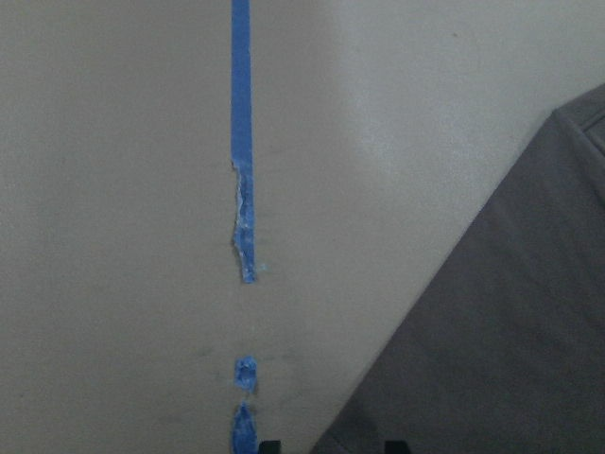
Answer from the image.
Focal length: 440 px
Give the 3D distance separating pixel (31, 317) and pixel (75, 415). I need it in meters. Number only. 0.043
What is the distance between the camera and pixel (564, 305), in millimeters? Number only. 191
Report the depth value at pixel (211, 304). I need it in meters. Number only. 0.180
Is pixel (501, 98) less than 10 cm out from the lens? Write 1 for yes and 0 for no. 0
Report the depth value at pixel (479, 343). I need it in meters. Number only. 0.181
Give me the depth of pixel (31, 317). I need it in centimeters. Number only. 17.2
